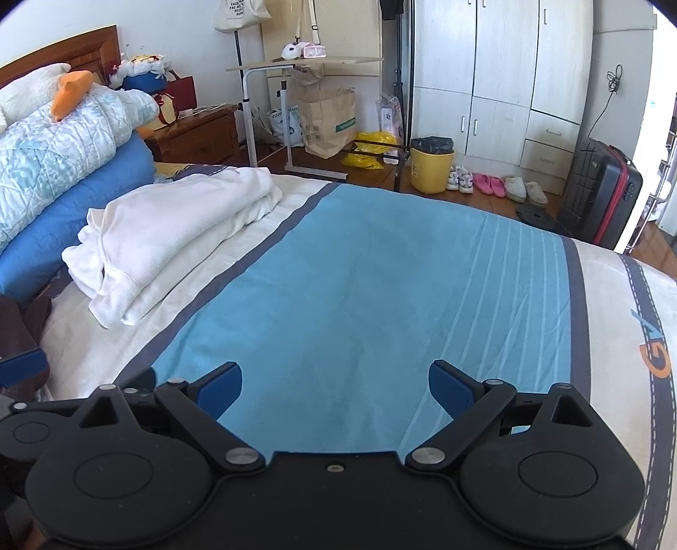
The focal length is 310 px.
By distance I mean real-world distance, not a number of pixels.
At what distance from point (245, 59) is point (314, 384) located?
1.97m

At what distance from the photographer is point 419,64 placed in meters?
1.28

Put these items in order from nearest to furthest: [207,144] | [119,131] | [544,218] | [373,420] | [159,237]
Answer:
[373,420] < [159,237] < [119,131] < [207,144] < [544,218]

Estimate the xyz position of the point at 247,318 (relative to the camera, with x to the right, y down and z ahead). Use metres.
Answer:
(-0.112, 0.029, 0.398)

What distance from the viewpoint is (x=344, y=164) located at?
170.0 centimetres

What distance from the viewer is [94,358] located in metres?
0.35

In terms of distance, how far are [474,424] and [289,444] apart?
25.2 centimetres

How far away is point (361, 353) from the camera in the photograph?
349 mm

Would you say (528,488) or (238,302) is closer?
(528,488)

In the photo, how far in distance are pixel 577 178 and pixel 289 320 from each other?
1315 mm

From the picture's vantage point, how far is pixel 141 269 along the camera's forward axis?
374 millimetres

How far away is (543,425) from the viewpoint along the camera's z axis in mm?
60

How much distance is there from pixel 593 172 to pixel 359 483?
51.22 inches

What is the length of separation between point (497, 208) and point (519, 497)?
65.16 inches

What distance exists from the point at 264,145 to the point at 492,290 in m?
1.65

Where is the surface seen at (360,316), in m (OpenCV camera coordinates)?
(0.032, 0.026, 0.390)

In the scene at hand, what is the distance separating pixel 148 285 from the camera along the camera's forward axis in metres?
0.39

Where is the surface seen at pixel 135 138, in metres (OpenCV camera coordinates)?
(-0.462, -0.363, 0.561)

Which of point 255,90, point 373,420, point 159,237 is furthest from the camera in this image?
point 255,90

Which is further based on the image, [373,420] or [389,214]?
[389,214]

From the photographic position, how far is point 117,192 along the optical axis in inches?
21.78

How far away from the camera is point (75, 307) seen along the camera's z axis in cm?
42.1

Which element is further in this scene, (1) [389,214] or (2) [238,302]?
(1) [389,214]
